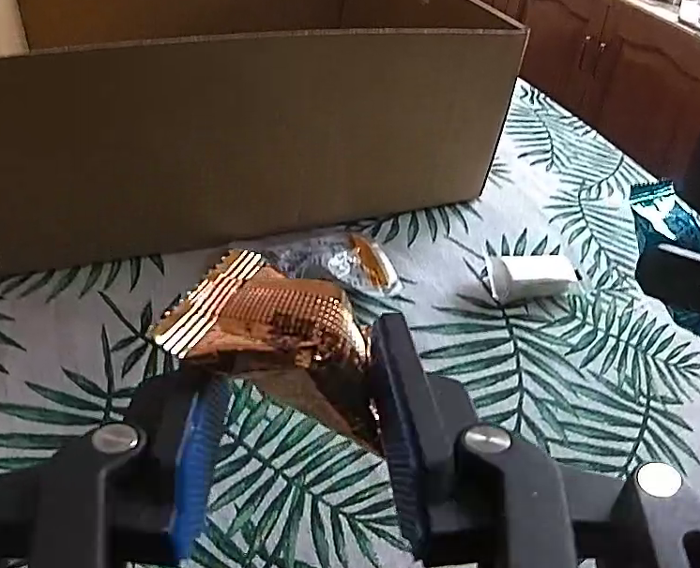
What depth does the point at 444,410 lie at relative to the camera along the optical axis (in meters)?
0.095

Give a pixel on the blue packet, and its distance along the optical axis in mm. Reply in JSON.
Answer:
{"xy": [673, 216], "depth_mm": 179}

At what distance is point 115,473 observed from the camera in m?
0.073

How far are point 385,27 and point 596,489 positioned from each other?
42.9cm

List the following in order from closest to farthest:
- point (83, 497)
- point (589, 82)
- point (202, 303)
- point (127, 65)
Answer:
point (83, 497), point (202, 303), point (127, 65), point (589, 82)

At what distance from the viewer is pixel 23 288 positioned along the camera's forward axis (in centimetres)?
26.3

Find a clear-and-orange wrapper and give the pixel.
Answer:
(358, 262)

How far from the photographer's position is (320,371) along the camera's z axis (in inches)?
4.16

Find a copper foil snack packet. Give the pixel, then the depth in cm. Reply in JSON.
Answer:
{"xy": [274, 337], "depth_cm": 10.4}

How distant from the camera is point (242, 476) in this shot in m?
0.218

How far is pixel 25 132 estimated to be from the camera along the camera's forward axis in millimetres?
215

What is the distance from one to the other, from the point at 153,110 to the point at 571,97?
1549 mm

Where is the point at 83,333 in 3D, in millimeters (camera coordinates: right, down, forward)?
(-124, 27, 252)

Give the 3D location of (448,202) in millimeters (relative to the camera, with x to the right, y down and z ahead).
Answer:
(65, -52, 376)

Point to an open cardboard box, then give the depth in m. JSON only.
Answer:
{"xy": [236, 131], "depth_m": 0.264}

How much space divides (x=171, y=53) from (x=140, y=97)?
25 mm

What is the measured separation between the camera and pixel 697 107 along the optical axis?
116.0cm

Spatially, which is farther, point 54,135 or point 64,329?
point 64,329

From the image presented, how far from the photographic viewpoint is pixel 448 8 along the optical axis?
1.180 feet

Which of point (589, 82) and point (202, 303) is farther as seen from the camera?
point (589, 82)

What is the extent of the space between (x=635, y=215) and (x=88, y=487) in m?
0.178
